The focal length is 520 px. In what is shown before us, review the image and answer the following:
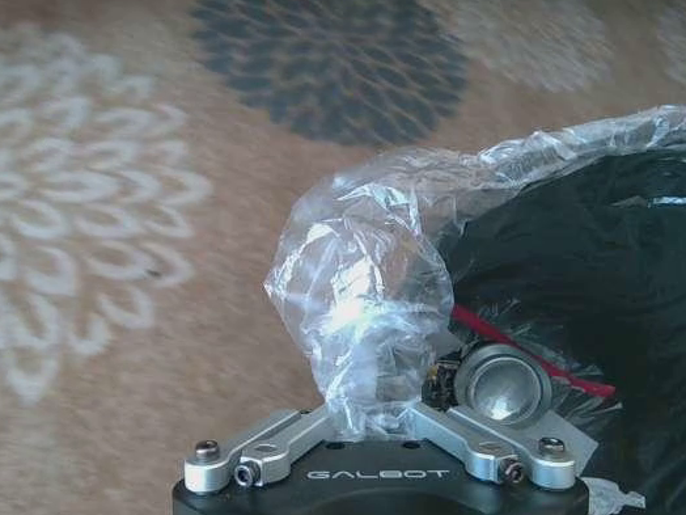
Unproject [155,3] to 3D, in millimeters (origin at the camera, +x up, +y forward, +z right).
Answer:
(314, 643, -232)

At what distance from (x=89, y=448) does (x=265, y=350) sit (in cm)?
16.0

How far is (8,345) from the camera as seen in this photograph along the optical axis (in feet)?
1.338

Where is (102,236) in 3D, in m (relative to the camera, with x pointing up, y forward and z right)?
(0.019, 0.476, -0.223)

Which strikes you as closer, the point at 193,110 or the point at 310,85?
the point at 193,110

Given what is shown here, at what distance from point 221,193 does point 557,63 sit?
0.580 metres

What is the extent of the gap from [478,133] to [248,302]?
39.2cm

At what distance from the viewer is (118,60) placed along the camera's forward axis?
58.3 cm

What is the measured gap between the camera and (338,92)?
0.652m

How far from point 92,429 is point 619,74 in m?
0.889

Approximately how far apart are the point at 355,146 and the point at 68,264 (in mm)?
335

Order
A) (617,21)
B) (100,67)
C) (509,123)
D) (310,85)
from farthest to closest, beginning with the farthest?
1. (617,21)
2. (509,123)
3. (310,85)
4. (100,67)

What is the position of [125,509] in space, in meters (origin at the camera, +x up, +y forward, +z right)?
(-0.189, 0.374, -0.163)

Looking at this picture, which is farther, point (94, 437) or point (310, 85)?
point (310, 85)

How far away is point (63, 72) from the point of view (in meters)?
0.555

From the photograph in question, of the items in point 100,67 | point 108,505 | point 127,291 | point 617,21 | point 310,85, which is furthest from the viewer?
point 617,21

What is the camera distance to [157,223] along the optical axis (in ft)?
1.630

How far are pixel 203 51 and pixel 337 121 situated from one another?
0.180 metres

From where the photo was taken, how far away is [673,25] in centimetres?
96.3

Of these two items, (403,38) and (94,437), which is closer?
(94,437)

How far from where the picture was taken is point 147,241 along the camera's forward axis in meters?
0.485

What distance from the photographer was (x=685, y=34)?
95.8 cm

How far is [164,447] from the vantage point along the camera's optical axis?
1.319 ft
